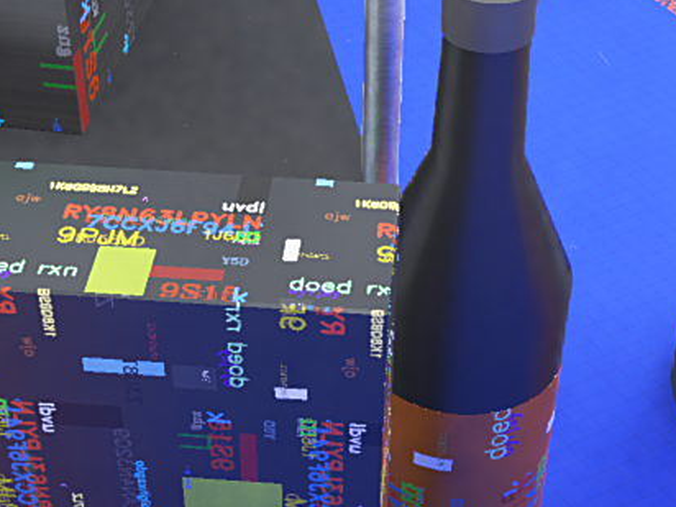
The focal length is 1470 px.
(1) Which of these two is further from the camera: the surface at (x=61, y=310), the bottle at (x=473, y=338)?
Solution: The bottle at (x=473, y=338).
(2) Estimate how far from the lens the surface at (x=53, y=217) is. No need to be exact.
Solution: 399 millimeters.
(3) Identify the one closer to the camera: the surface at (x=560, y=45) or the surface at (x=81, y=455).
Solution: The surface at (x=81, y=455).
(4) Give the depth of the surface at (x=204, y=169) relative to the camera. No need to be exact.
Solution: 612 millimeters.
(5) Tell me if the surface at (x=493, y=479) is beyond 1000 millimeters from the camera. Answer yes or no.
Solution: No.
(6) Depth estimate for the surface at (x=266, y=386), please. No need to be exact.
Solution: 388 millimeters.
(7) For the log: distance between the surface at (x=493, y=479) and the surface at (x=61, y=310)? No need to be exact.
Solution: 224 millimeters.
